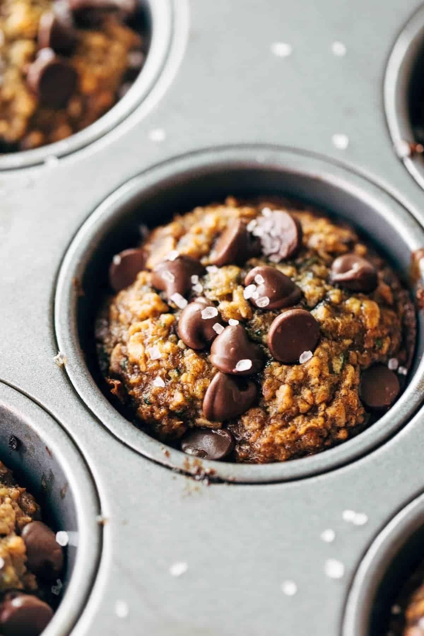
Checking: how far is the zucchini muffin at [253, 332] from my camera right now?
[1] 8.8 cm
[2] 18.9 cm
2
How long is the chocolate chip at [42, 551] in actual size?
1.1 cm.
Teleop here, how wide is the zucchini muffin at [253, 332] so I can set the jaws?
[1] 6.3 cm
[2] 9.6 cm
1
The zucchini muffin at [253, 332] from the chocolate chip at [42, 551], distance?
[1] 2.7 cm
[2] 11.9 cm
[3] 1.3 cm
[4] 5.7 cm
4
